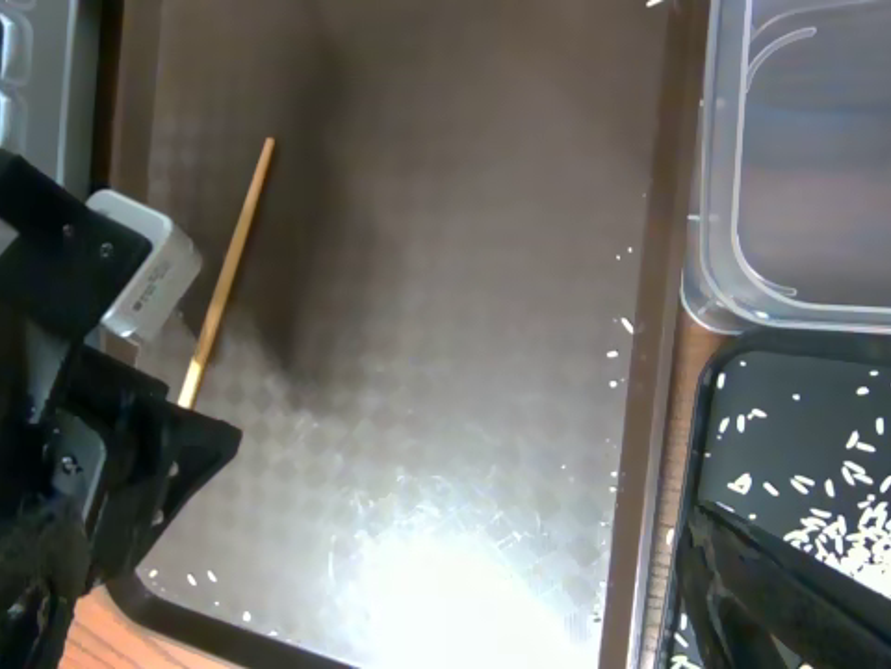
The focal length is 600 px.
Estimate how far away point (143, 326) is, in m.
0.210
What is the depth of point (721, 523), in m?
0.085
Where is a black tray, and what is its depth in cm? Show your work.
Position in the image: (797, 372)
Endpoints: (825, 510), (833, 336)
Size in pixels = sqrt((833 - 825)^2 + (510 - 336)^2) = 174 px
Real size ≈ 6.5 cm
Distance from the camera = focal length * real size / size in pixels = 600 * 6.5 / 174 = 22.4 cm
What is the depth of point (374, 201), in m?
0.297
